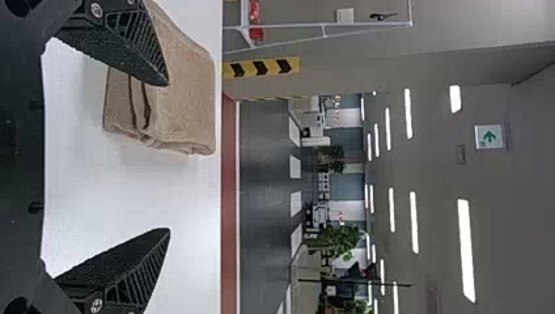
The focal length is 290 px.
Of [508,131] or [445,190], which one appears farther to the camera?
[445,190]

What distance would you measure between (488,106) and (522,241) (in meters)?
1.372

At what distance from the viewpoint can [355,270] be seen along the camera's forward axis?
20.184 feet

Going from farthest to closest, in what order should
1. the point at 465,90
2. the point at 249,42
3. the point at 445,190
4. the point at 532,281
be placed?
the point at 445,190 → the point at 465,90 → the point at 532,281 → the point at 249,42

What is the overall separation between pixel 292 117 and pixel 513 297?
5.519 metres

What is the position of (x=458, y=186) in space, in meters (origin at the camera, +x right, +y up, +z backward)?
(2.385, -0.413, -3.802)

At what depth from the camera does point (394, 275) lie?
26.520 feet

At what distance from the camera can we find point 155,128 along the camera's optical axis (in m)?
0.335

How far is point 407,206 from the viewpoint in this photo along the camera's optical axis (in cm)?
655.6

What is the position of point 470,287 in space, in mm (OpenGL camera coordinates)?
(2335, -1626, -3480)

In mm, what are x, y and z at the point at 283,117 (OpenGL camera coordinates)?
(35, 827, -6080)

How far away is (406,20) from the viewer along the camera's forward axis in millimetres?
2027

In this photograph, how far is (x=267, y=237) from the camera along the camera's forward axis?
4.445 m

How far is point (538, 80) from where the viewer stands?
2269 mm

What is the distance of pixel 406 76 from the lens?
240.4 cm

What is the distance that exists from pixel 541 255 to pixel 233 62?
2.951m

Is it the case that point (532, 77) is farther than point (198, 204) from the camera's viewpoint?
Yes

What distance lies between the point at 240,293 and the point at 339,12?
2945mm

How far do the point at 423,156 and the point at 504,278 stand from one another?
281.1cm

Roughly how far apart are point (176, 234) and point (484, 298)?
394.7 cm

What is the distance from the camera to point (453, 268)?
13.231ft

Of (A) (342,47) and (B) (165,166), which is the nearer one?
(B) (165,166)

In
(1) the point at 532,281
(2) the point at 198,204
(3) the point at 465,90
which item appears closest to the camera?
(2) the point at 198,204
